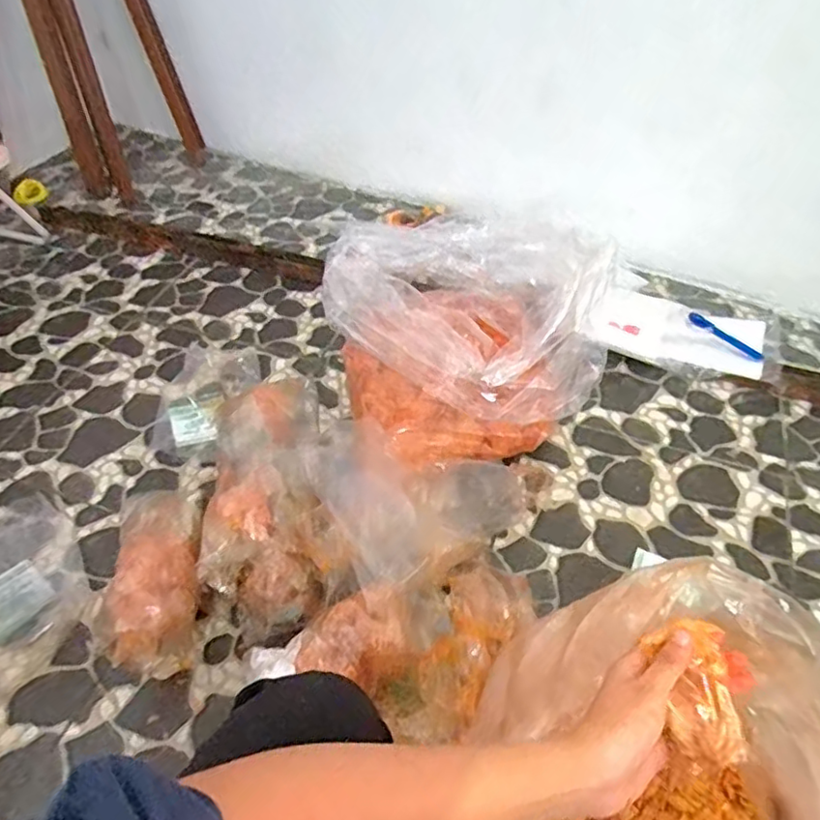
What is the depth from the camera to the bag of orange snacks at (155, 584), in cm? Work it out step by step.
Edges: (162, 491), (141, 673)
Real size across the view: about 23.1 cm
Apparent size = sqrt((162 - 141)^2 + (673 - 491)^2) = 183 px
Focal length: about 610 px
Depth = focal length * real size / apparent size = 610 * 23.1 / 183 = 77.0 cm
